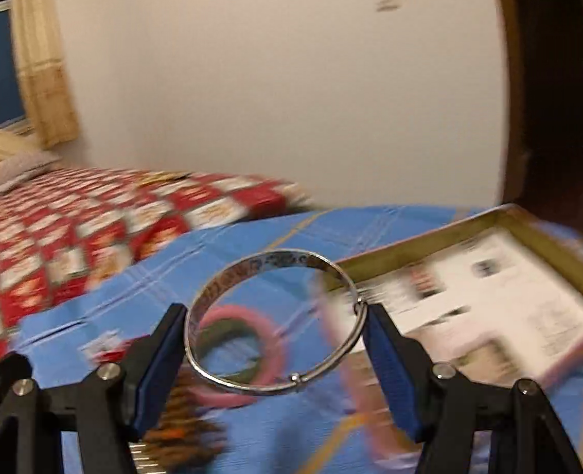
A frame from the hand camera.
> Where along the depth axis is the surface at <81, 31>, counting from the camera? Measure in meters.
1.52
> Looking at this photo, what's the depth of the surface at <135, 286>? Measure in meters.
0.29
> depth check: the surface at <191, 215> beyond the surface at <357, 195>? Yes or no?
No.
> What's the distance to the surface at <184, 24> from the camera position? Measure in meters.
1.37
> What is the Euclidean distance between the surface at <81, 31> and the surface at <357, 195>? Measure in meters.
2.20
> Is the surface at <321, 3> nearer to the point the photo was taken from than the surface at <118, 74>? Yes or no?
Yes.
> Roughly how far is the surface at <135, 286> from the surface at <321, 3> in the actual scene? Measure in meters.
1.28
